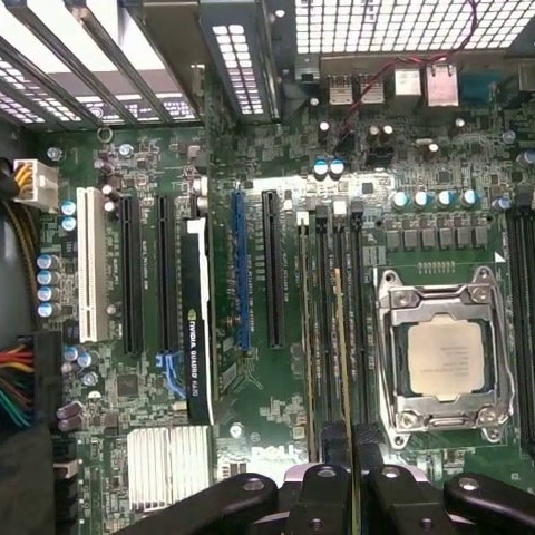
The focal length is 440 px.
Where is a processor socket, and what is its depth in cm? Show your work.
Position in the image: (444, 357)
Edges: (438, 285), (448, 429)
Span in pixels = sqrt((448 - 438)**2 + (429 - 285)**2) = 144 px
True span ~ 8.2 cm
Distance from the camera = focal length * true span / span in pixels = 440 * 8.2 / 144 = 25.1 cm
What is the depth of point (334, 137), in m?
0.262
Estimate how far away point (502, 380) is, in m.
0.256
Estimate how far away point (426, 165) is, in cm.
26.4
